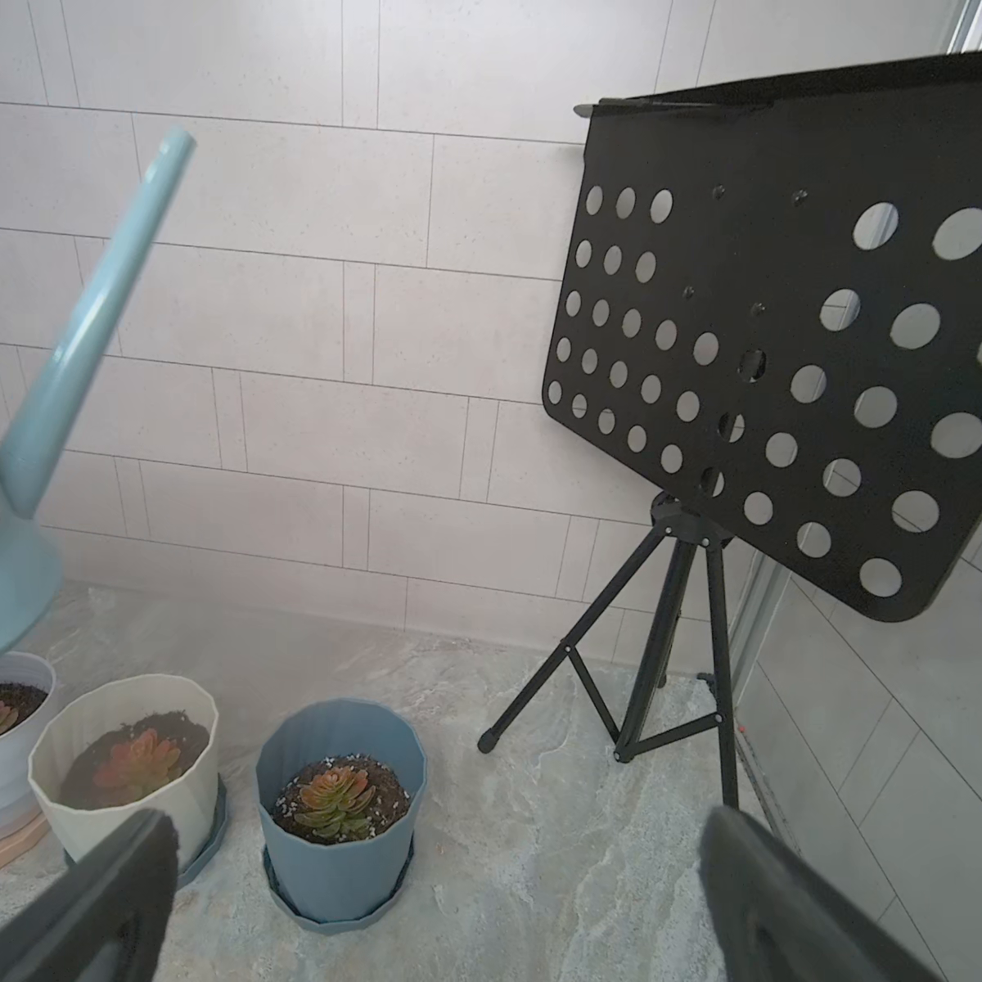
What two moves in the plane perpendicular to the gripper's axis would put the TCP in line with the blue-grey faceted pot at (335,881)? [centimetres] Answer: left by 7.6; down by 32.2
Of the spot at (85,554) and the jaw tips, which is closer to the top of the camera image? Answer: The spot at (85,554).
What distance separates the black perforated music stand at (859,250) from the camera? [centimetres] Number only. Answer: 32.8
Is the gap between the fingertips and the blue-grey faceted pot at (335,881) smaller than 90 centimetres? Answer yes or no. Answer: Yes.
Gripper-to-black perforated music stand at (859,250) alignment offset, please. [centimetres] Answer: right by 25.1; up by 7.7
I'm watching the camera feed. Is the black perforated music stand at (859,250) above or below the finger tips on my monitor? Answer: Above.
